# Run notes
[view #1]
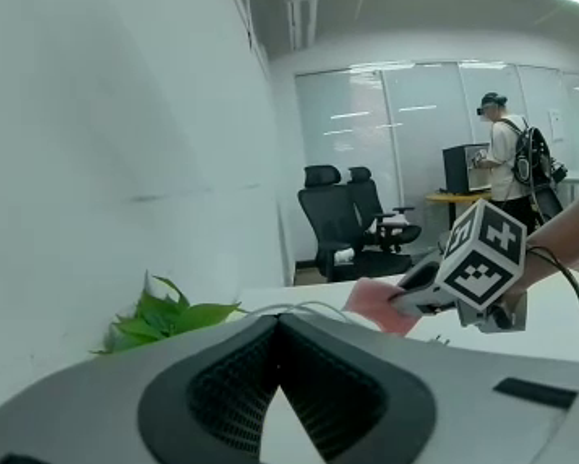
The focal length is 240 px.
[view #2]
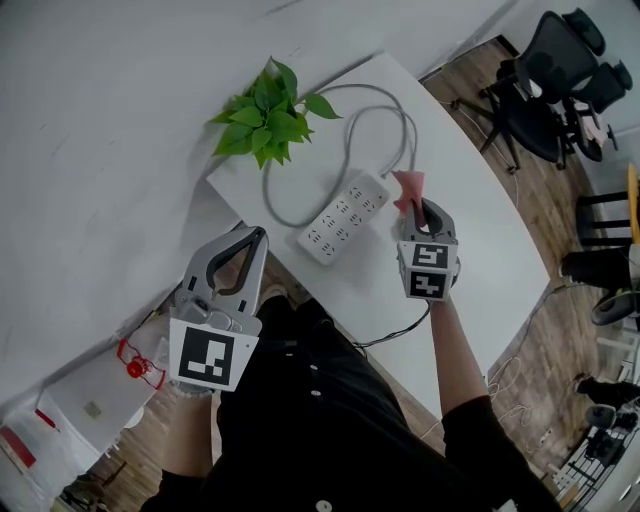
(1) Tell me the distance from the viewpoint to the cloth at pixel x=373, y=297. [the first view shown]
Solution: 37.3 centimetres.
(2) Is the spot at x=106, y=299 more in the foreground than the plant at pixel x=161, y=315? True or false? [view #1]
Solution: True.
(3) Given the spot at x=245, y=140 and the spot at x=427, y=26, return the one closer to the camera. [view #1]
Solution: The spot at x=245, y=140.
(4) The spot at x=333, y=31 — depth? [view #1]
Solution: 242.9 centimetres.
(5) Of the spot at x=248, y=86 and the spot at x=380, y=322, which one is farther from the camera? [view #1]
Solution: The spot at x=248, y=86.
